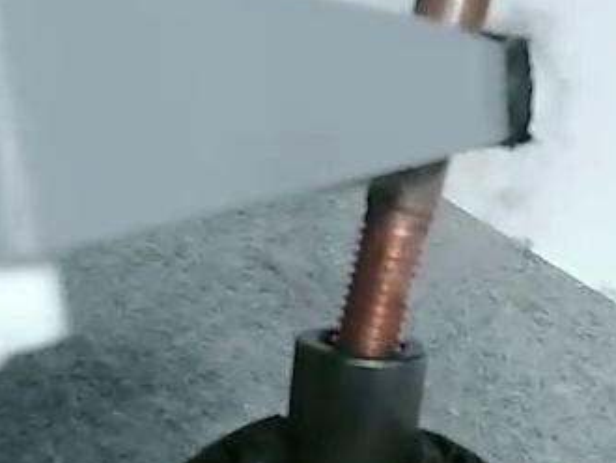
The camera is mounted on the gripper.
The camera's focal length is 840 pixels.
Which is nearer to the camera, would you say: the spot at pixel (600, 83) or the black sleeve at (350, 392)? black sleeve at (350, 392)
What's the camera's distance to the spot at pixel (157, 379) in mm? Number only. 341
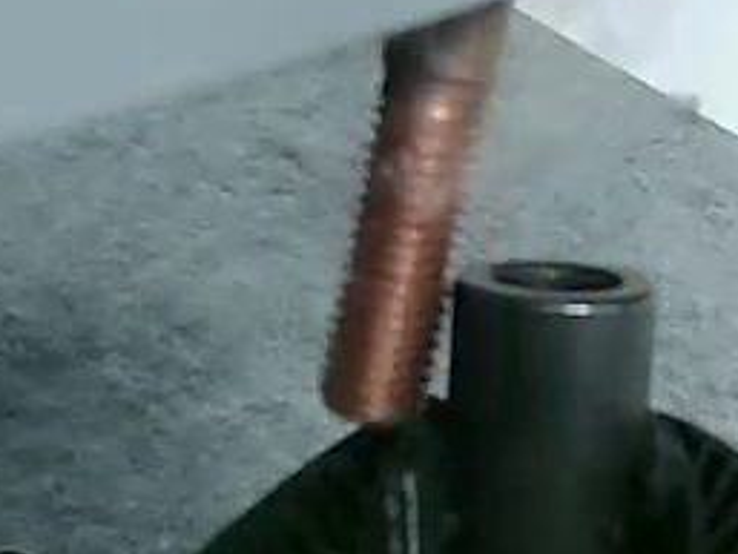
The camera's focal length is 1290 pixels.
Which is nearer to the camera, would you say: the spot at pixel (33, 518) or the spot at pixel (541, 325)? spot at pixel (541, 325)
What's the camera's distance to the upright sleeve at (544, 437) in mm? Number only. 118
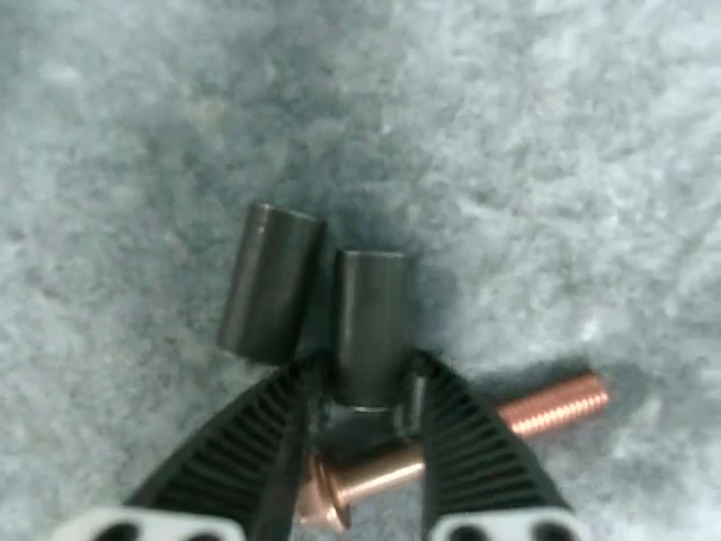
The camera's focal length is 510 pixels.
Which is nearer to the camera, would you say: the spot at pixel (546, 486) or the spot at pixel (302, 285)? spot at pixel (546, 486)
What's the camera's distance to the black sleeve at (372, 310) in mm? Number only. 108
